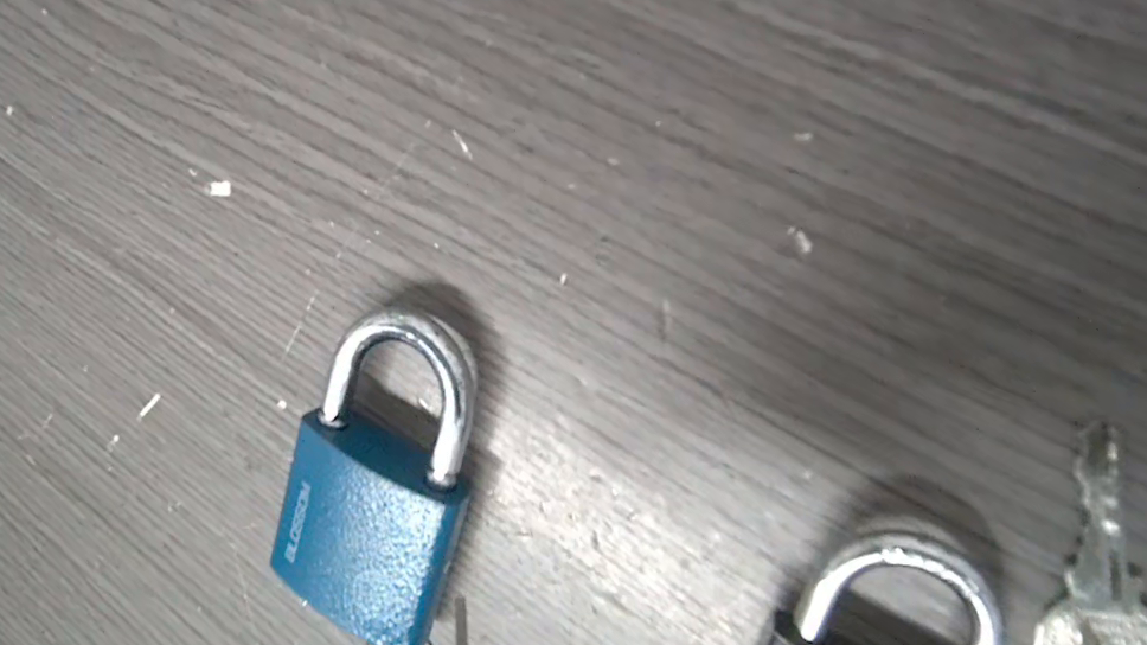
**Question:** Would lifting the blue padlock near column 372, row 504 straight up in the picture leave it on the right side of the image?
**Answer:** No.

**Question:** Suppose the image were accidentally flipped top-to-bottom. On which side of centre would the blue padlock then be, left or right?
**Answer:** Left.

